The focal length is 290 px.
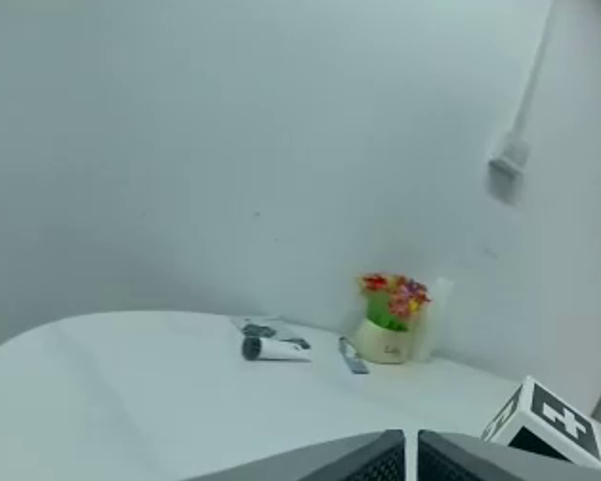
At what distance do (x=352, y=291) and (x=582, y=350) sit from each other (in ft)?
3.025

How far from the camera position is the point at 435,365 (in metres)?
0.596

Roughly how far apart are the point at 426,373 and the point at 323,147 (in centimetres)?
54.6

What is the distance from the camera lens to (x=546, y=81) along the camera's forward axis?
58.5 cm

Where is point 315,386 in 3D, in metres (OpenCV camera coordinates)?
(0.014, 0.232, 0.435)

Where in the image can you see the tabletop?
(117, 388)

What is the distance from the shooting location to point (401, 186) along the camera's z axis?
632mm

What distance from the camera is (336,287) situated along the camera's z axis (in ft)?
2.152

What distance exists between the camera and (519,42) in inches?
22.85

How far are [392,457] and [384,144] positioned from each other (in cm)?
63.9

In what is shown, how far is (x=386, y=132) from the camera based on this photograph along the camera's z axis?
0.623 meters

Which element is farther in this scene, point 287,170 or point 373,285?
point 287,170

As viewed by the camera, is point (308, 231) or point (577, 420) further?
point (308, 231)

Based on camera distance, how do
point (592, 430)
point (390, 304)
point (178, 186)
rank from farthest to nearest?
point (178, 186)
point (390, 304)
point (592, 430)

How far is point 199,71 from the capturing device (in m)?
0.625

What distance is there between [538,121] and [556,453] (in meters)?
0.862

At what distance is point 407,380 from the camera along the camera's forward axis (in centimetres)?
50.2

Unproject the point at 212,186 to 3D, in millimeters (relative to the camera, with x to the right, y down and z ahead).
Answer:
(-186, -115, 644)
